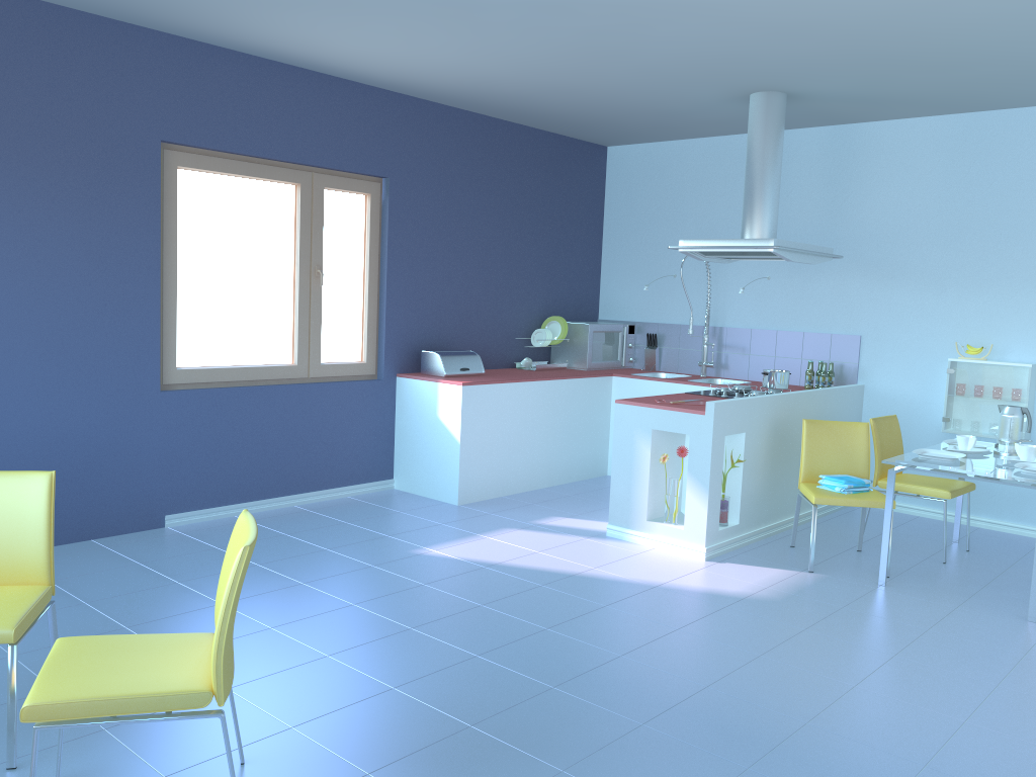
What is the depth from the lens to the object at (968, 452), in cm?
454.8
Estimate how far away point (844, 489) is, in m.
4.547
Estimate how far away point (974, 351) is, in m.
5.353
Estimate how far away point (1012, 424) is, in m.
4.733
